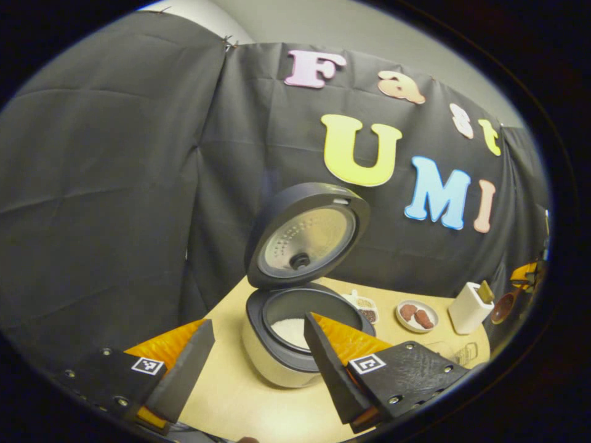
Give the depth of the rice cooker at <287, 356> relative to the camera. Approx. 9.4 in.
Give the depth of the little divided dish at <365, 304> relative to the camera. Approx. 24.6 in.
Give the depth of the surface at <353, 227> relative to the camera. Approx. 14.5 in.
Give the depth of the surface at <244, 244> relative to the camera. Approx. 33.6 in.
